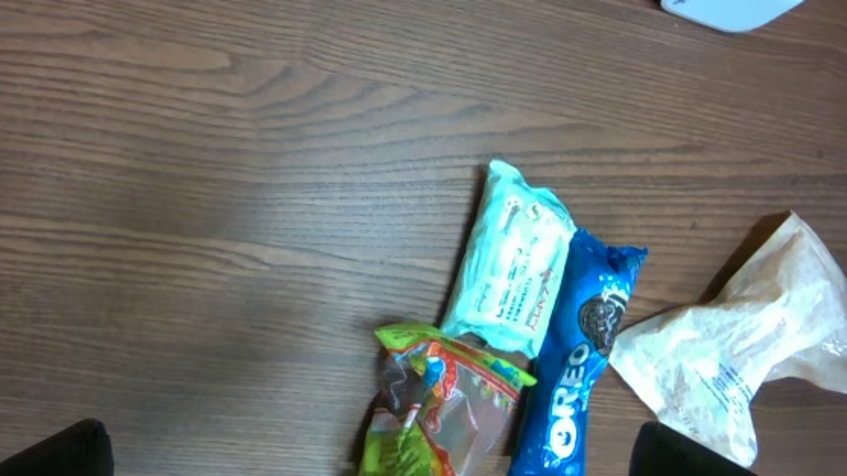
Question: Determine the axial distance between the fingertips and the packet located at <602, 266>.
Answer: 24.0 cm.

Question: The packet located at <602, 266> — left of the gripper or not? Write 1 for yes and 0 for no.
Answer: 0

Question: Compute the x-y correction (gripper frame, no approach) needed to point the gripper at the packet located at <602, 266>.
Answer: Right by 16.7 cm and down by 7.3 cm.

